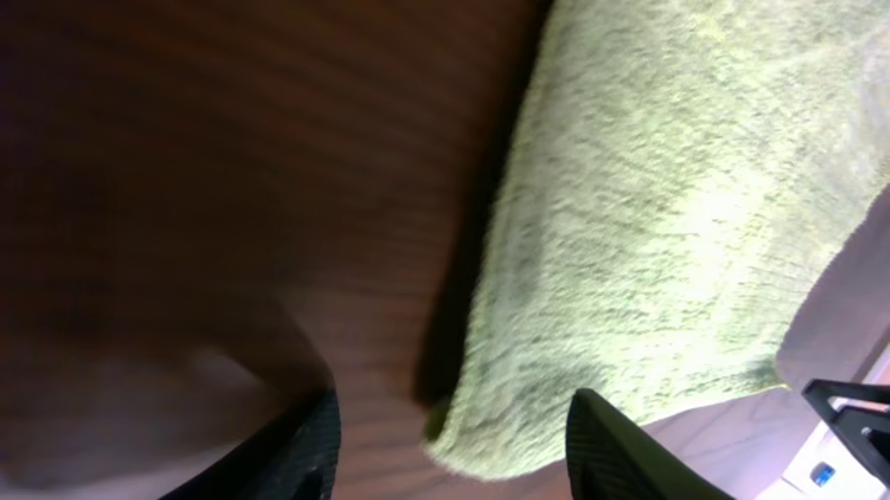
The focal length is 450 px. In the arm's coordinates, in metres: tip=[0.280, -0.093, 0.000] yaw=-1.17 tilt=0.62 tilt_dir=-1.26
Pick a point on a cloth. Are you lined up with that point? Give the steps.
Cloth: pixel (697, 174)
Spot straight below the gripper: (404, 364)
Error right in the picture ≈ 0.106 m
Error up in the picture ≈ 0.028 m
Picture right, in the arm's axes = (cos(yaw), sin(yaw)) = (cos(-1.17), sin(-1.17)) = (0.390, -0.921)
Picture up, in the arm's axes = (-sin(yaw), cos(yaw)) = (0.921, 0.390)
Move = error right × picture right + error up × picture up = 0.106 × (0.390, -0.921) + 0.028 × (0.921, 0.390) = (0.067, -0.087) m
Goal = tip + move = (0.280, -0.093) + (0.067, -0.087) = (0.347, -0.180) m
Distance to move = √(0.067² + (-0.087)²) = 0.110 m
Lined up (within 0.02 m)? 0.110 ≥ 0.02, so no
